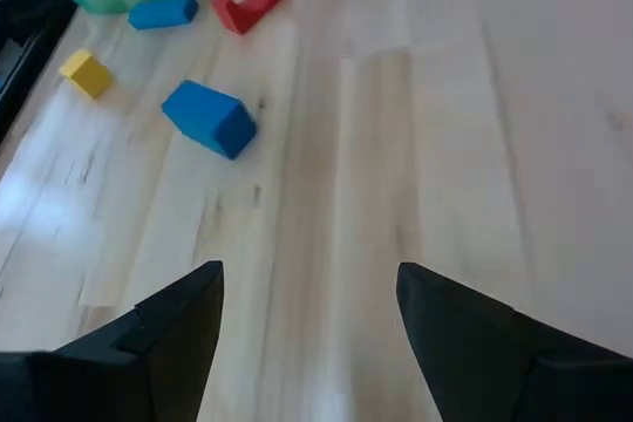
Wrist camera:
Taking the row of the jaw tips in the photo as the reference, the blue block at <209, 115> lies above it.
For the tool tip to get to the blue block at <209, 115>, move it 55 millimetres left, 32 millimetres up and 153 millimetres forward.
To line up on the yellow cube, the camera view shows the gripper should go up.
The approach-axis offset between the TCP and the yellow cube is 278 millimetres.
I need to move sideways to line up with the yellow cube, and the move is 186 millimetres left.
